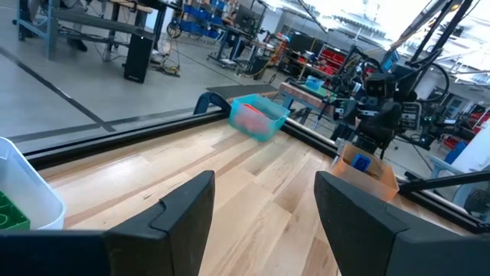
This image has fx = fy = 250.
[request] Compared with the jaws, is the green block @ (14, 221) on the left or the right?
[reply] left
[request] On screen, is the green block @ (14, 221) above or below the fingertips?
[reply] below
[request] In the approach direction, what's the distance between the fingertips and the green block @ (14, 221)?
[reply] 7.5 cm
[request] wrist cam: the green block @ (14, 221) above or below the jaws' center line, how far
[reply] down by 8.0 cm
